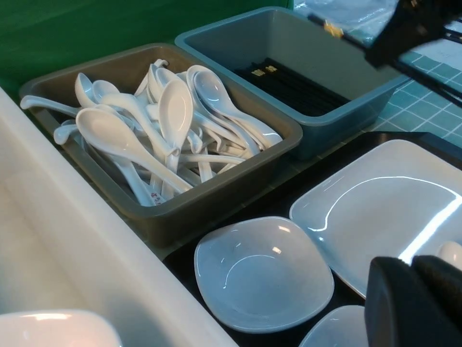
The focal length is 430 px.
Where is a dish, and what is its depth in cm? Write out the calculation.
Location: (261, 269)
Endpoints: (202, 296), (320, 255)
Size in pixels = sqrt((320 - 202)^2 + (296 - 255)^2) = 125 px
True size ≈ 12.5 cm
Depth = focal length * true size / size in pixels = 430 * 12.5 / 125 = 43.0 cm
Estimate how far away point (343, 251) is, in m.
0.473
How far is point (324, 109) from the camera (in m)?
0.662
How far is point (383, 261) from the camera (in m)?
0.111
